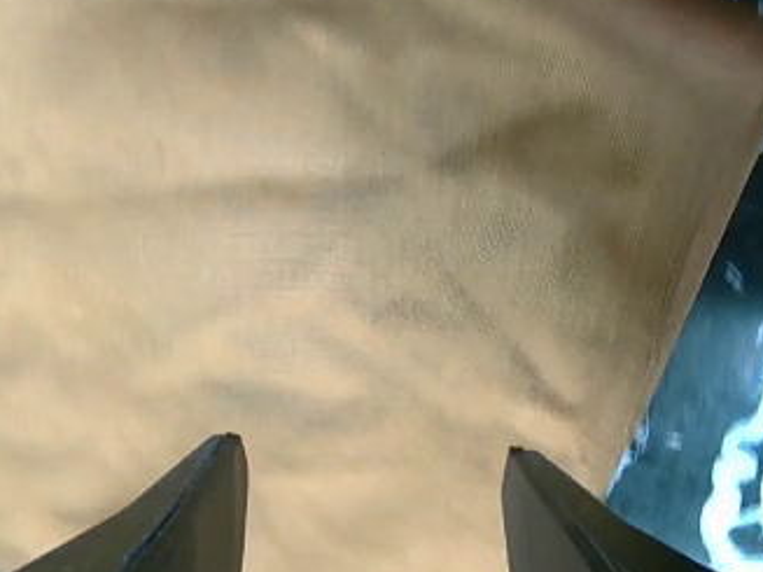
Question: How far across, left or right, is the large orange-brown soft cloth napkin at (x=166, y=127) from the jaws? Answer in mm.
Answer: Left 42 mm

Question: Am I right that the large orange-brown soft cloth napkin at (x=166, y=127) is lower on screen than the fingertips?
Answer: No

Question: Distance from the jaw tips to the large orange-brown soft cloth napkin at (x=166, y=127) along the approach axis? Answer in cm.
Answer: 8.0 cm

